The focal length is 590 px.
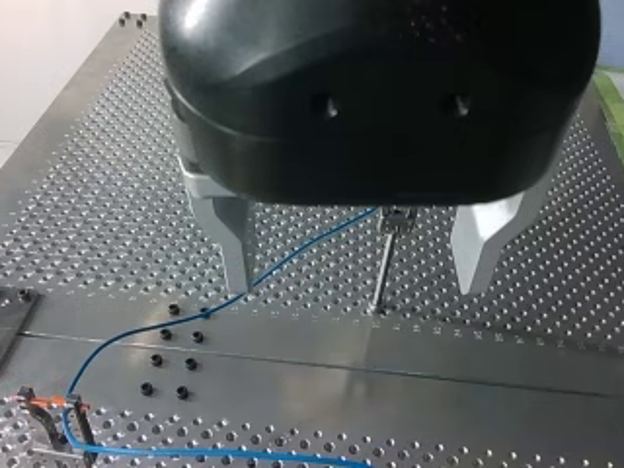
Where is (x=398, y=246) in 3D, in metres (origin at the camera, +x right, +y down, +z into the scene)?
(0.097, 0.014, 0.663)

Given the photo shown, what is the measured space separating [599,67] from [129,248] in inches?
34.86

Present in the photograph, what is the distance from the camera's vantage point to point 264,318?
572 millimetres

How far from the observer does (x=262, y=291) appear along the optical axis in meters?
0.598

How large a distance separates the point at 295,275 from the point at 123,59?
0.535 m

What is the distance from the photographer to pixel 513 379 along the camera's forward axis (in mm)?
540

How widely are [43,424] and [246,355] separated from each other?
231mm

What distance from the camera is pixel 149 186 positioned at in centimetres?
71.3

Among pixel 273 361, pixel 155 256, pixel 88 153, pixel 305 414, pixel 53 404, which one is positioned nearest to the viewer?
pixel 53 404

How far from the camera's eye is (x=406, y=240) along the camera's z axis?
67.1 centimetres

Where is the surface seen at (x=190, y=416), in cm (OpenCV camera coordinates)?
(-10.1, 15.1, 48.8)

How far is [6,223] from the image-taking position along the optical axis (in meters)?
0.646

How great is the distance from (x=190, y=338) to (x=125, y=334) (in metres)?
0.059

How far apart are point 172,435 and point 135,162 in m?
0.385

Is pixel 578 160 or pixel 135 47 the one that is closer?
pixel 578 160

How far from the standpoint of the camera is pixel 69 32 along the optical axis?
5.261 ft

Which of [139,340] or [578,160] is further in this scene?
[578,160]

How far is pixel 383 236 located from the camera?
0.674 m

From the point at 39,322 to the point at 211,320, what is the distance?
15.7 centimetres

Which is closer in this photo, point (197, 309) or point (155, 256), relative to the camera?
point (197, 309)

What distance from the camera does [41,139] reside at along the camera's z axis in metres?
0.768

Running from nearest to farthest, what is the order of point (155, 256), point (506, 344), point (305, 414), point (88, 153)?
1. point (305, 414)
2. point (506, 344)
3. point (155, 256)
4. point (88, 153)

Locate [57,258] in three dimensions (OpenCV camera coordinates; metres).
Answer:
(-0.262, 0.025, 0.613)
